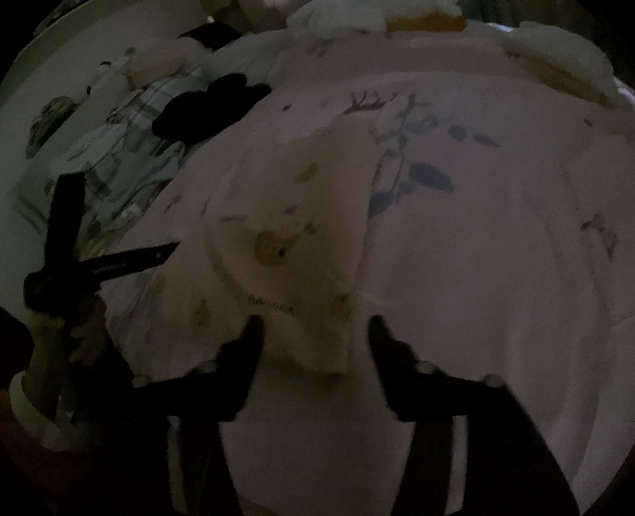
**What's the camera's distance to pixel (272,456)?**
4.5 inches.

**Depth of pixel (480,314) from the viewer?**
4.6 inches.

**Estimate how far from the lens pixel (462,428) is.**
3.4 inches.

